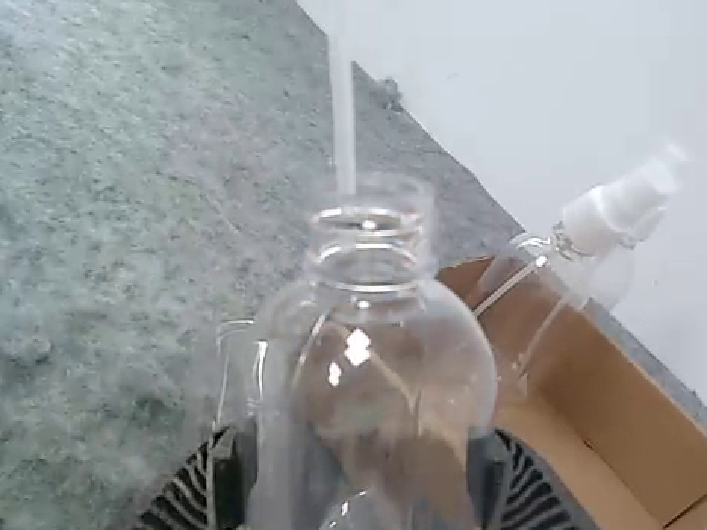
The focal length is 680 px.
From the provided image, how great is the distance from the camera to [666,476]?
32.6 cm

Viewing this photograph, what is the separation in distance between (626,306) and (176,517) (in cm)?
45.1

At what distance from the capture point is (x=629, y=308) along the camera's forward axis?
19.22 inches

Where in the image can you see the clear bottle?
(373, 379)

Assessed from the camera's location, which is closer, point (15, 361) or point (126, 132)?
point (15, 361)

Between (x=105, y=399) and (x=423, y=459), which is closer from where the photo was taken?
(x=423, y=459)

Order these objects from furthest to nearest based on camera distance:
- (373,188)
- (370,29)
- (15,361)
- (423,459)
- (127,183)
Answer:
(370,29) → (373,188) → (127,183) → (15,361) → (423,459)

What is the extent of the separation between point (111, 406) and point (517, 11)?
1.375ft

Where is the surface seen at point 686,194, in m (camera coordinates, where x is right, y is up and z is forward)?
(0.224, 0.047, 0.451)

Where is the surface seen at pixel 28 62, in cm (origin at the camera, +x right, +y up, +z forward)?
(-17.1, 10.6, 37.9)

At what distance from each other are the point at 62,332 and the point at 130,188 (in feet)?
0.336

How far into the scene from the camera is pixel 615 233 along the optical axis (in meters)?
0.254

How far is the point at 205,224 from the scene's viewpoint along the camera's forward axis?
347mm

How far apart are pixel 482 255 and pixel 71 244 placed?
27.1cm

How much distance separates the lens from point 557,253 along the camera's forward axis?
0.275m

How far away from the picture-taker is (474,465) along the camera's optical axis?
0.388 ft

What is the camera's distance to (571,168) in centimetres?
50.3

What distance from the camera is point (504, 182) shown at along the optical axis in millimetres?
541
